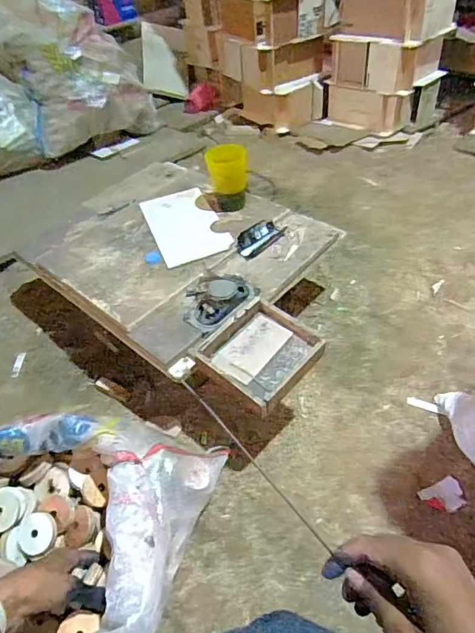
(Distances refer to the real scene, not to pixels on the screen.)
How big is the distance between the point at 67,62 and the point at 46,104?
0.133 metres

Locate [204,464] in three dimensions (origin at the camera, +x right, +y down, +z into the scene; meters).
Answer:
(-0.047, 0.210, 0.666)

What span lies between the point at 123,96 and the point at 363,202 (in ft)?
2.479

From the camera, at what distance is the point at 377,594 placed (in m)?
0.321

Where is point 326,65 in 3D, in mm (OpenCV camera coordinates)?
(271, -765, 1437)

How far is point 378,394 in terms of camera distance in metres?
0.830

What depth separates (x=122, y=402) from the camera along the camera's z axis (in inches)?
34.25

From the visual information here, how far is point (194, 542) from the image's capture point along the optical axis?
658mm

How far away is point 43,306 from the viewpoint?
1.041 m

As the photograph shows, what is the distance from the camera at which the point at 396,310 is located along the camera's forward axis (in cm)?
94.9

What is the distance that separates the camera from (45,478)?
25.71 inches

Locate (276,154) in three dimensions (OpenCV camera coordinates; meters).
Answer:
(0.124, -0.514, 1.497)

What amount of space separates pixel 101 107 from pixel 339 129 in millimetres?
726

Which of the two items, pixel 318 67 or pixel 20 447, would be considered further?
pixel 318 67

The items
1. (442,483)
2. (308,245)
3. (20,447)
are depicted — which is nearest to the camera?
(20,447)

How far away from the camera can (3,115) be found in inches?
50.10

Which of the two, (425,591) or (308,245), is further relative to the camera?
(308,245)

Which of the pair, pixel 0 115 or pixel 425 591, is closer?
pixel 425 591

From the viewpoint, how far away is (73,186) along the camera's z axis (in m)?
1.454

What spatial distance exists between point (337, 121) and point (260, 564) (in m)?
1.308

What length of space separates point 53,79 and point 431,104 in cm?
112.2

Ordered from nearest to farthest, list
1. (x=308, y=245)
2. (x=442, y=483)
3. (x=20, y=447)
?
(x=20, y=447)
(x=442, y=483)
(x=308, y=245)

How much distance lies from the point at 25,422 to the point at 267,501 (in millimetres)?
361
